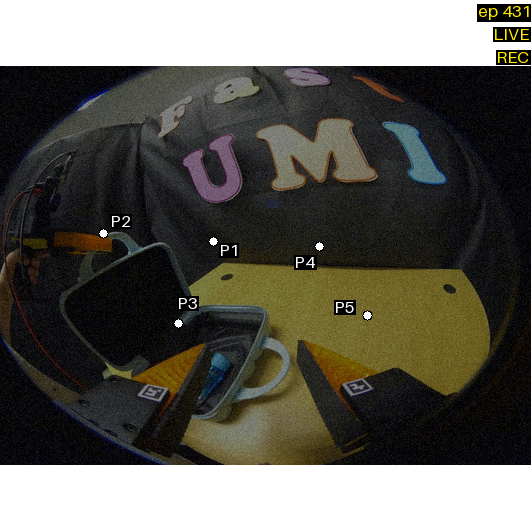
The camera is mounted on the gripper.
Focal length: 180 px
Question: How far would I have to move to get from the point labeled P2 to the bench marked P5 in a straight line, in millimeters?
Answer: around 1193mm

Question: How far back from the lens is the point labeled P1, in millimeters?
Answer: around 845mm

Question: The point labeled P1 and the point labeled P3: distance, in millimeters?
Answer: around 549mm

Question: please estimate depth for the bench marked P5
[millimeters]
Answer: around 398mm

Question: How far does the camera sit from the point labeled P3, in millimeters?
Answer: around 387mm

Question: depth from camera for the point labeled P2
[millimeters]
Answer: around 635mm

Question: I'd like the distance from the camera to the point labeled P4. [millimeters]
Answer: around 659mm

